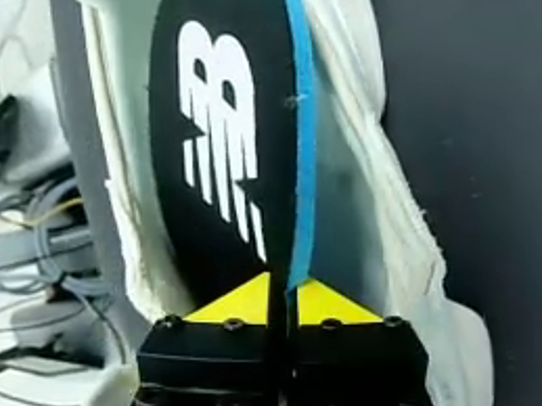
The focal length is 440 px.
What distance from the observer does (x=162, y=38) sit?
0.440ft

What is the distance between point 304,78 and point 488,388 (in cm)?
15.8

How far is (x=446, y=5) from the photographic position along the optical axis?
0.158 metres

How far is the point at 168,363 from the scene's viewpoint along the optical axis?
83 mm

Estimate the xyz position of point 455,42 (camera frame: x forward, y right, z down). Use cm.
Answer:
(16.0, 7.5, -6.3)

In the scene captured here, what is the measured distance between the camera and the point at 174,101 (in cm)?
13.5

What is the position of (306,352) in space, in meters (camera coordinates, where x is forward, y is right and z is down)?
(0.086, 0.007, 0.031)

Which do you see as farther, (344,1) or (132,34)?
(344,1)

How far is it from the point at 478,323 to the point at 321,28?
0.454ft

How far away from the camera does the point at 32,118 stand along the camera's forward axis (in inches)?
35.02

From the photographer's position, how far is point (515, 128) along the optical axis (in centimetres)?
15.7

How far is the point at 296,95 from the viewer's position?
0.099 m

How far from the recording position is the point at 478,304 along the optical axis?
0.175 metres

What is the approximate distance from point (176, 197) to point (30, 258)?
35.36 inches

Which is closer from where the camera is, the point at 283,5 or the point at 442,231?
the point at 283,5

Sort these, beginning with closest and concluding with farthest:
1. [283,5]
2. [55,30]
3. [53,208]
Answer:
[283,5] < [55,30] < [53,208]

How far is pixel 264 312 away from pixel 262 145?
1.60 inches

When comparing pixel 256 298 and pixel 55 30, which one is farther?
pixel 55 30

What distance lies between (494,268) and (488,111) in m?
0.066

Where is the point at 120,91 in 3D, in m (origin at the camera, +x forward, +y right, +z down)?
(0.133, -0.049, -0.034)

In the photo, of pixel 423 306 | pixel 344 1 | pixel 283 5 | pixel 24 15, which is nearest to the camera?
pixel 283 5

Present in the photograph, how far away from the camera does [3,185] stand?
974mm

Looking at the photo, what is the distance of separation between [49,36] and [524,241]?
4.999 ft
